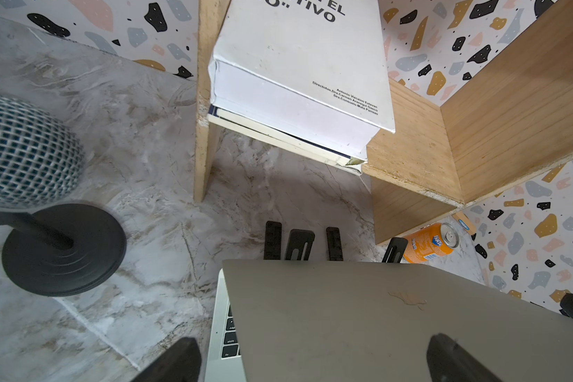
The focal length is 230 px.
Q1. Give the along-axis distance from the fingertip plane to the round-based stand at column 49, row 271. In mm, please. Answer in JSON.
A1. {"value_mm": 157}

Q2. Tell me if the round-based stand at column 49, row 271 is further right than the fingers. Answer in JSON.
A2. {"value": false}

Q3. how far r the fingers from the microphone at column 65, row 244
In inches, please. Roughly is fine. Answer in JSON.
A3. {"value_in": 14}

